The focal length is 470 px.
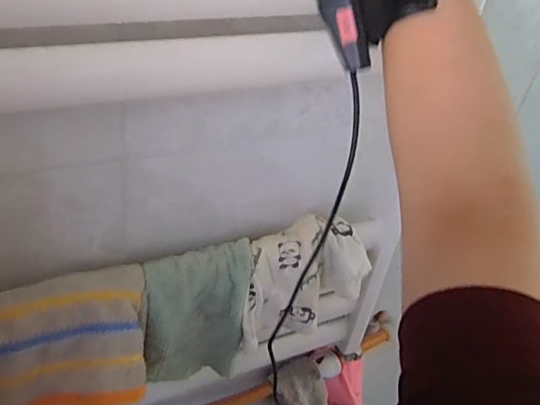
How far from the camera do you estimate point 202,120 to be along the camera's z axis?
1.623 feet

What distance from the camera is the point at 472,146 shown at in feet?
1.073

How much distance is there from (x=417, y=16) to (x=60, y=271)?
0.434m

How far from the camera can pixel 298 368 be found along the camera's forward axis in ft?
2.631

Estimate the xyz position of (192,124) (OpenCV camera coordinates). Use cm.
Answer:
(-8.4, -8.3, 49.2)

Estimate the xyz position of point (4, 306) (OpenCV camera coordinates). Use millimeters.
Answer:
(-259, 102, 433)

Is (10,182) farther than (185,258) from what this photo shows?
No

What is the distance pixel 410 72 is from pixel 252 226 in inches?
12.58

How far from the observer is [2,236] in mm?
450

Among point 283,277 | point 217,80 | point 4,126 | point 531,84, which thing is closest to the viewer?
point 4,126

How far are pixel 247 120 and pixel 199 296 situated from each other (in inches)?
8.12

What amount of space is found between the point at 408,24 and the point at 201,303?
355mm

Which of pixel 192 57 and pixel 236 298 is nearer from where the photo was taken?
pixel 192 57

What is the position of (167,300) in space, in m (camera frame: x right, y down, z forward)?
(-0.113, 0.107, 0.510)

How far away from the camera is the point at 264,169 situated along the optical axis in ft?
1.887

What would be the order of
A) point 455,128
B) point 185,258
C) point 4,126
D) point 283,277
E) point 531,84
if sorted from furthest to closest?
point 531,84 → point 283,277 → point 185,258 → point 4,126 → point 455,128

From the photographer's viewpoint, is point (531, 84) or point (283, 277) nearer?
point (283, 277)

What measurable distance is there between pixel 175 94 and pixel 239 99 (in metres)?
0.074

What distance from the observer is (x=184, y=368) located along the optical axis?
1.862ft

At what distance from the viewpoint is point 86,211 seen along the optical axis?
0.490m

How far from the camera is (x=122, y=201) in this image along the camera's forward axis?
504 mm

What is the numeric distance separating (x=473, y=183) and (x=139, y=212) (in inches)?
13.56

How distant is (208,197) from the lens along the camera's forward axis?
1.828 feet
